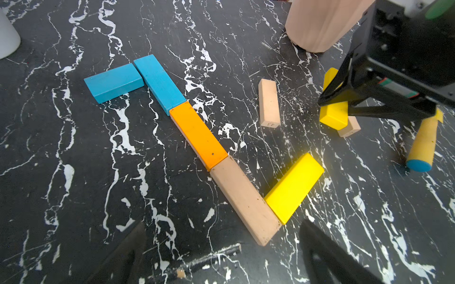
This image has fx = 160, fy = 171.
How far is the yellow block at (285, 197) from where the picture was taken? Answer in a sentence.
It's 179 millimeters away.
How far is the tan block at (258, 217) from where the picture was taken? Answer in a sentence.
It's 166 millimeters away.
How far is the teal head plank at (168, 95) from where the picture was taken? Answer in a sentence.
It's 207 millimeters away.
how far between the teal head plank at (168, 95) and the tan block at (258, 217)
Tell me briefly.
Just about 173 millimeters.
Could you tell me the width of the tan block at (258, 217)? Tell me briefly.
The tan block at (258, 217): about 31 millimeters.
